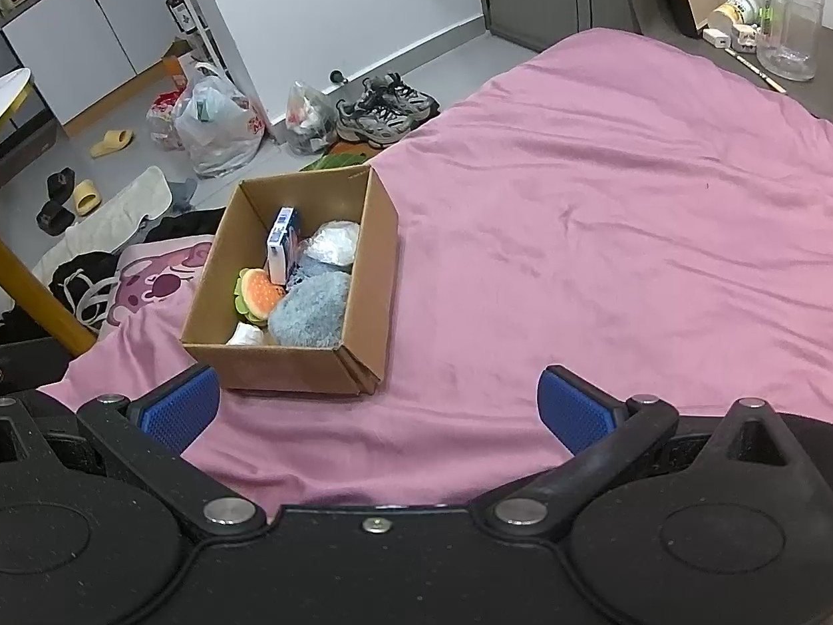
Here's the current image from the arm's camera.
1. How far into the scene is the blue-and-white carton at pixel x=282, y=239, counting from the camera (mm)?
About 474 millimeters.
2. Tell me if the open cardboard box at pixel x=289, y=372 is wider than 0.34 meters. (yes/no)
No.
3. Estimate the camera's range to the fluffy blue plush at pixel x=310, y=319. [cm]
About 38.3 centimeters.
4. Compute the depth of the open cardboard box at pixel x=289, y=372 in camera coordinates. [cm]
About 38.9 centimeters.
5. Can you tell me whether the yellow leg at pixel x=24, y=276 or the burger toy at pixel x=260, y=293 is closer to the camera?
The burger toy.
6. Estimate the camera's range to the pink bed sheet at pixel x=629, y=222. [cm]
About 44.3 centimeters.
